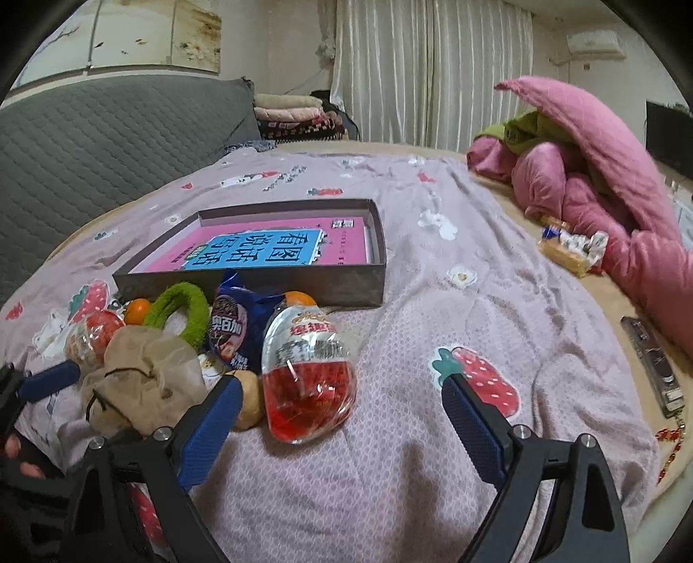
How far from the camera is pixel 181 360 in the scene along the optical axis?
139mm

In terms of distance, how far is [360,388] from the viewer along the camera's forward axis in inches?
6.24

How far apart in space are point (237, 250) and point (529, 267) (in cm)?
36.6

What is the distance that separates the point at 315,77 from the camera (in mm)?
2005

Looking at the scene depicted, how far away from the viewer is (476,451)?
7.3cm

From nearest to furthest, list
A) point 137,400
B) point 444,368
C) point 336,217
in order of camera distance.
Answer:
point 137,400 → point 444,368 → point 336,217

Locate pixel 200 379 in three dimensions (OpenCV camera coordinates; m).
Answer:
(-0.088, 0.047, 0.141)

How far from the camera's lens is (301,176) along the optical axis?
0.637 m

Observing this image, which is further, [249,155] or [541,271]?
[249,155]

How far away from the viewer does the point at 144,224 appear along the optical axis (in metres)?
0.417

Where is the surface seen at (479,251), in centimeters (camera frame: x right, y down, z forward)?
(18.0, -6.9, 31.8)

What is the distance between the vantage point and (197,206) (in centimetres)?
47.8

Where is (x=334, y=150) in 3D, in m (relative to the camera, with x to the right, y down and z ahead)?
(-0.044, -0.673, 1.040)

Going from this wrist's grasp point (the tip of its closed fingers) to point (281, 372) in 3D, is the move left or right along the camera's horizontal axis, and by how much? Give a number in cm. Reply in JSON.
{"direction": "left", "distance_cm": 3.1}

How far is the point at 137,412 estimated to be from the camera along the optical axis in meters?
0.096

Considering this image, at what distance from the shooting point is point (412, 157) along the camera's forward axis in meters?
0.852

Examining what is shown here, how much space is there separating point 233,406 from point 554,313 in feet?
0.911

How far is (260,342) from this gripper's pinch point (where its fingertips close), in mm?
63

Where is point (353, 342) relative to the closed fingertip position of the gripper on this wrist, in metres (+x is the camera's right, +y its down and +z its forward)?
(0.006, -0.008, 0.061)

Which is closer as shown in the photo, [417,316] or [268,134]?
[417,316]

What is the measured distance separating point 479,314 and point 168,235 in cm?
41.4

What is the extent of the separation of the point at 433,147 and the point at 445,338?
2832 mm

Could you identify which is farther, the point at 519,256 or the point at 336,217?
the point at 336,217

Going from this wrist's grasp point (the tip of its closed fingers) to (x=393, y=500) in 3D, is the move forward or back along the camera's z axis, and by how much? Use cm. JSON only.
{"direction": "back", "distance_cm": 2.6}

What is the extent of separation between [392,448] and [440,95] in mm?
2978

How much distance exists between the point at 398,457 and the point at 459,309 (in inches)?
5.74

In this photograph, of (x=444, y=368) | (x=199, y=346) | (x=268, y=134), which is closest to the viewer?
(x=444, y=368)
